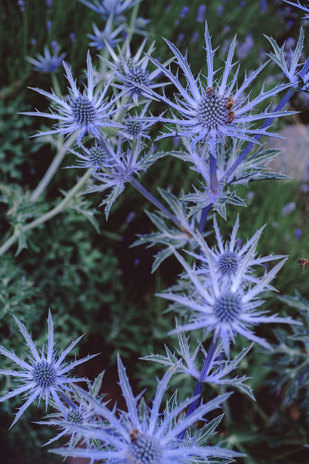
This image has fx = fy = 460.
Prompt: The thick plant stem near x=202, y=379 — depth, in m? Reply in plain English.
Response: The camera depth at the thick plant stem near x=202, y=379 is 0.347 m.

